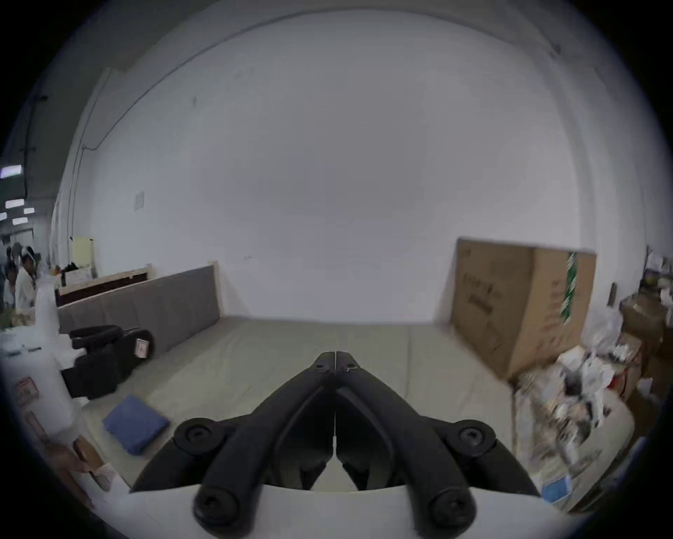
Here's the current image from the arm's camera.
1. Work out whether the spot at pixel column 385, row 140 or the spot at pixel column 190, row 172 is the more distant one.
the spot at pixel column 190, row 172
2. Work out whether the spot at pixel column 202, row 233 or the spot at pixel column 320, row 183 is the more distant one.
the spot at pixel column 202, row 233
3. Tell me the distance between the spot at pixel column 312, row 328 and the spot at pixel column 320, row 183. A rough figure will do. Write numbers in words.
thirty-two inches
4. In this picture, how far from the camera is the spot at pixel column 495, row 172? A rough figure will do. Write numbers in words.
thirty-four inches
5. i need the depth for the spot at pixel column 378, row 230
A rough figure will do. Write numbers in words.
forty-one inches
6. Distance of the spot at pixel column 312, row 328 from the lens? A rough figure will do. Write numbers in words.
forty-three inches
